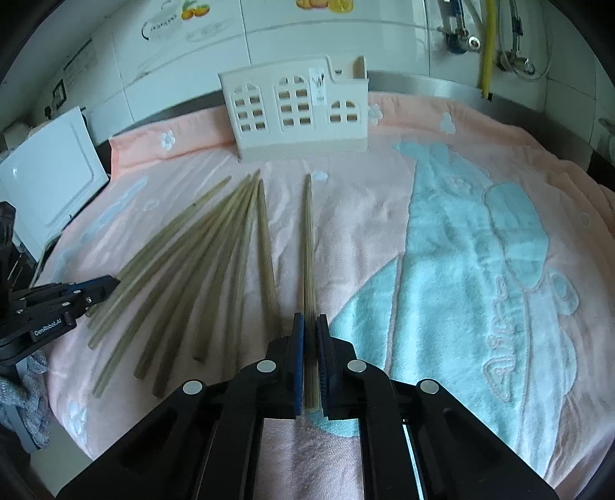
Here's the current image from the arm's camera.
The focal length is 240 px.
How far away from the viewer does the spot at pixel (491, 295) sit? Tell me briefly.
The z-distance from the camera to the spot at pixel (491, 295) is 12.8 cm.
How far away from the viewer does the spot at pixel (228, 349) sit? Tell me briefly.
The z-distance from the camera to the spot at pixel (228, 349) is 12.8 cm.
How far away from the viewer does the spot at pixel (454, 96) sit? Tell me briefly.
The z-distance from the camera to the spot at pixel (454, 96) is 28.9 cm.
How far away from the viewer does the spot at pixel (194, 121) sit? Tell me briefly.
The z-distance from the camera to the spot at pixel (194, 121) is 37.0 cm.
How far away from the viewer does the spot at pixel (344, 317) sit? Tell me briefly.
The z-distance from the camera to the spot at pixel (344, 317) is 13.6 cm.
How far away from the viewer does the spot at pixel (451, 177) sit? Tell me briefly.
The z-distance from the camera to the spot at pixel (451, 177) is 24.0 cm.
